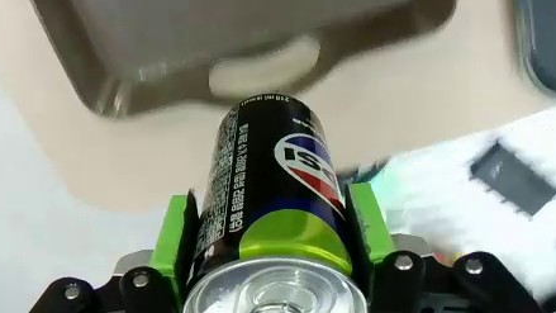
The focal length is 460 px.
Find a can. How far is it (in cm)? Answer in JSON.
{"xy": [272, 294], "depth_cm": 10.5}
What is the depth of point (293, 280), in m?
0.104
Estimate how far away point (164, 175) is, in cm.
40.9
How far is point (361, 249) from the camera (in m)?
0.113
